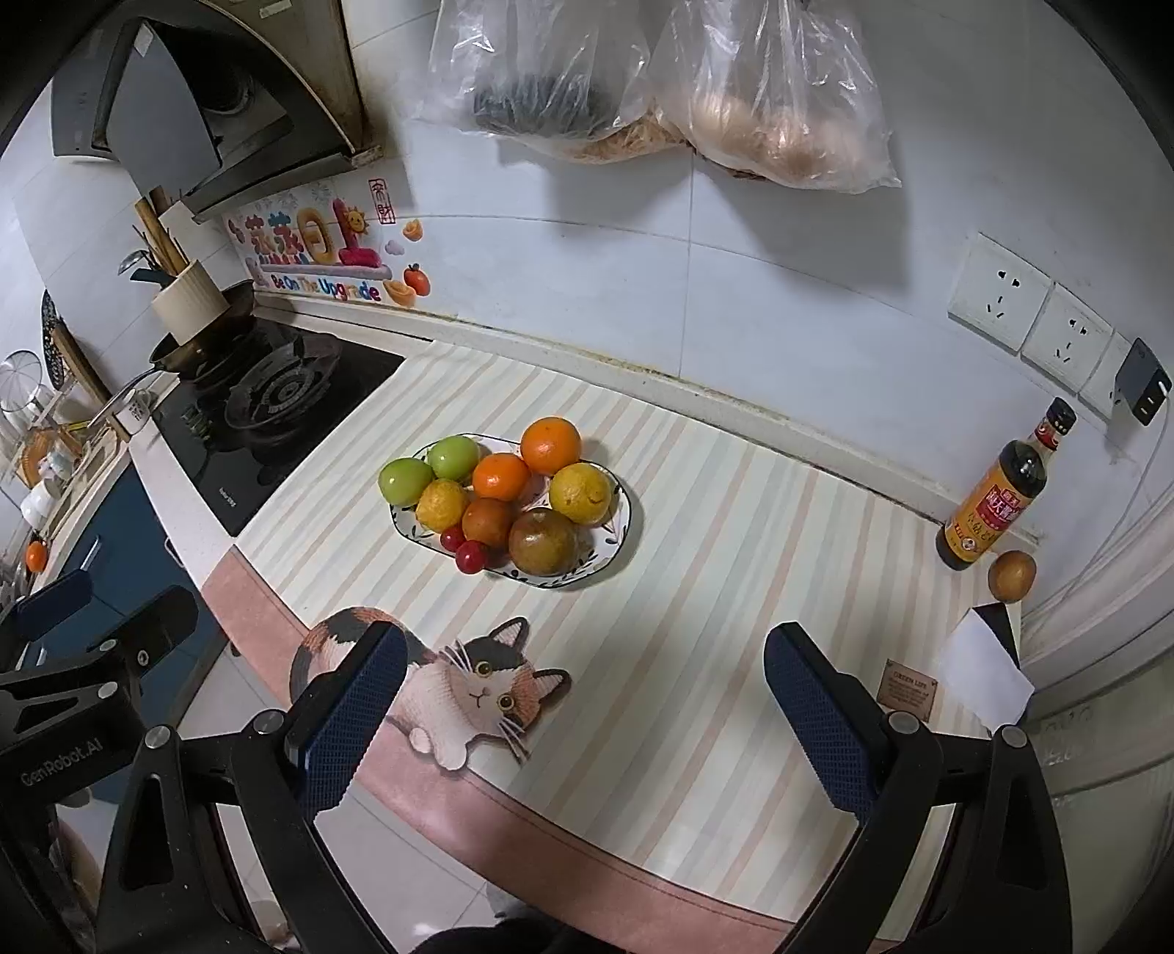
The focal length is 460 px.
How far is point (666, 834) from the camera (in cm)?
30.2
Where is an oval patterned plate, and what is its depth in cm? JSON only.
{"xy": [621, 539], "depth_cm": 44.1}
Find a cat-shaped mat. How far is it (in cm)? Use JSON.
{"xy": [456, 682], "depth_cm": 39.4}
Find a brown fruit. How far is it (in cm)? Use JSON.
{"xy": [543, 541], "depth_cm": 40.8}
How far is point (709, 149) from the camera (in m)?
0.238
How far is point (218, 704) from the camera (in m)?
1.062
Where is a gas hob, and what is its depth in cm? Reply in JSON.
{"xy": [265, 410], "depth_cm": 62.4}
